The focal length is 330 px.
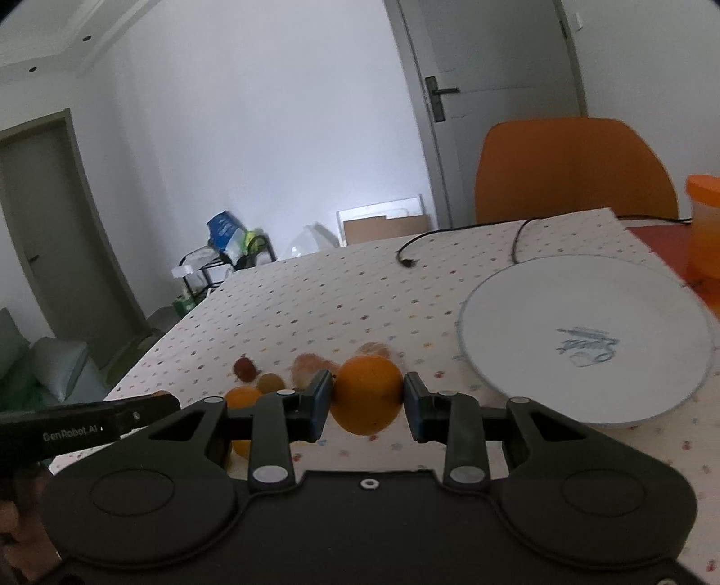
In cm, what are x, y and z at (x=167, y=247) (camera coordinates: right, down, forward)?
(-144.5, -36.1, 205.5)

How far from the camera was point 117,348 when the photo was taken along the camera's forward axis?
2031 millimetres

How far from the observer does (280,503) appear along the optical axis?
4.8cm

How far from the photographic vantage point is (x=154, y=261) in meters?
2.133

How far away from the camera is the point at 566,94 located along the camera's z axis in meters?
1.175

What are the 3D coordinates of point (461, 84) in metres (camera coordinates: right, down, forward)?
(0.417, -0.982, 1.282)

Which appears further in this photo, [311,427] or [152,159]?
[152,159]

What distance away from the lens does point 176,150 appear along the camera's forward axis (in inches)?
66.53

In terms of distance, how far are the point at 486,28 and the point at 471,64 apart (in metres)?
0.218

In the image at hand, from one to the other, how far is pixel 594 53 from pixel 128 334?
337.9 centimetres

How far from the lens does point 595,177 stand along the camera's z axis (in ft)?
1.829

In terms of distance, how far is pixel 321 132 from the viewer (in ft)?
5.052

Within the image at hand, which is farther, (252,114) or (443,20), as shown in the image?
(252,114)

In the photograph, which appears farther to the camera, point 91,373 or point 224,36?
point 224,36

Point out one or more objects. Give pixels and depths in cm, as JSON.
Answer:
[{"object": "plate", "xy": [585, 288], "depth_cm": 26.1}]

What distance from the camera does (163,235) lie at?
201.2cm

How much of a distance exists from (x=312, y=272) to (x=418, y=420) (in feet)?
1.386

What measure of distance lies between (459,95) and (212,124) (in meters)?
1.344
